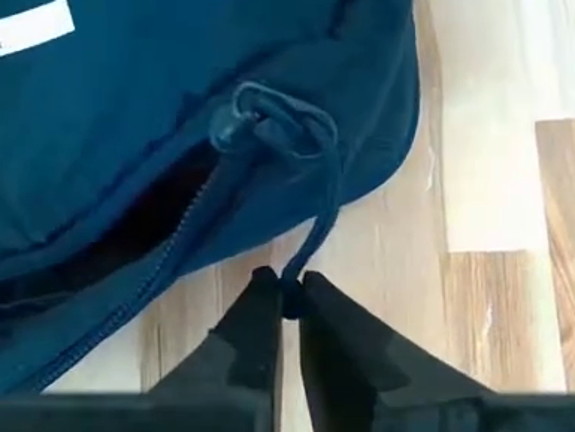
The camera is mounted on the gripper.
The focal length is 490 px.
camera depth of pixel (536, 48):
22 cm
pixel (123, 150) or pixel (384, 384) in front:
pixel (384, 384)
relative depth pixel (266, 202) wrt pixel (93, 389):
-3 cm
